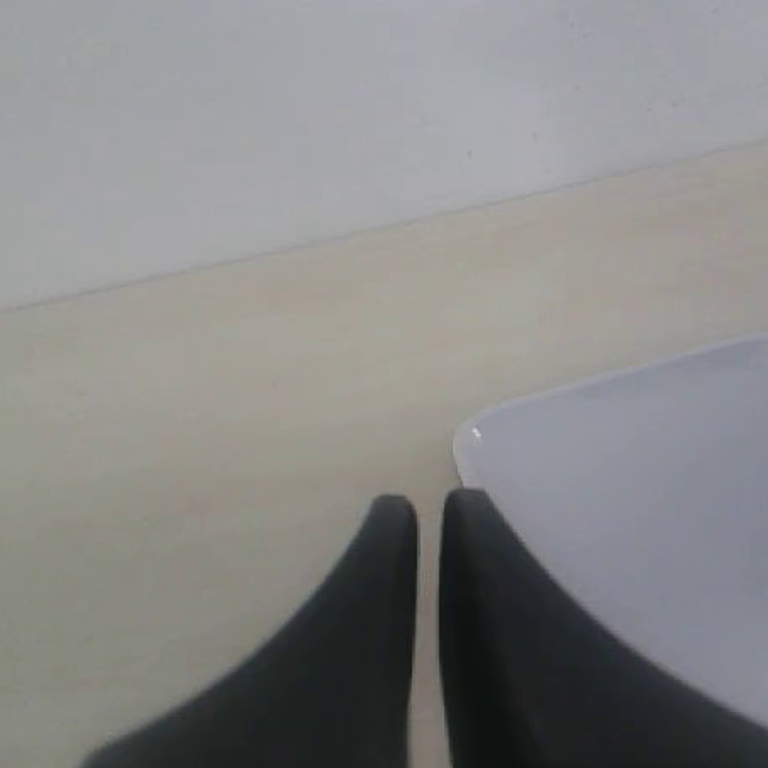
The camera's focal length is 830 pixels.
Counting only the direction the gripper points, the white tray at column 702, row 511 is ahead of the jaw tips by 222 millimetres.
The side offset from the fingertips to the white tray at column 702, row 511 works out to 119 millimetres right.
